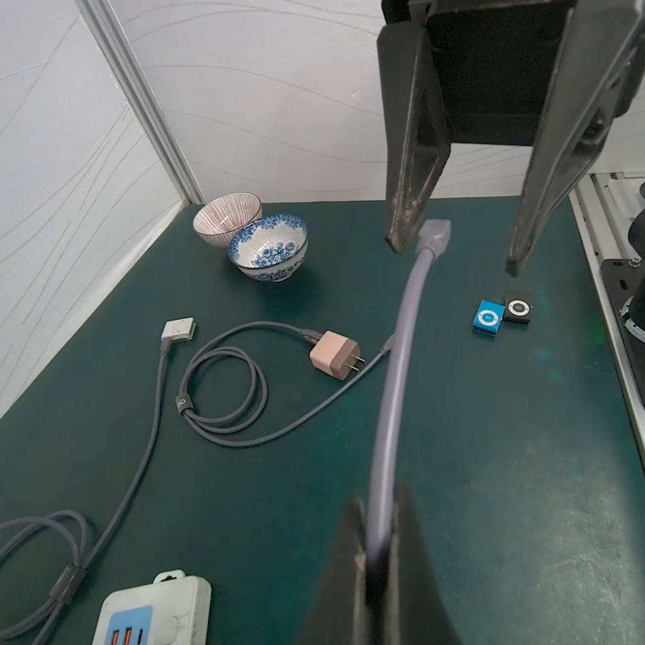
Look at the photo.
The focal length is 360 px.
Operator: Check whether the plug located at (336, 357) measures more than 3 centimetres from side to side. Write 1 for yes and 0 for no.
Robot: 1
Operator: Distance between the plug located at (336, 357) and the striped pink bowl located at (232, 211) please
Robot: About 35.6 centimetres.
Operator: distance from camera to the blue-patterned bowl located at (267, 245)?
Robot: About 57.0 centimetres.
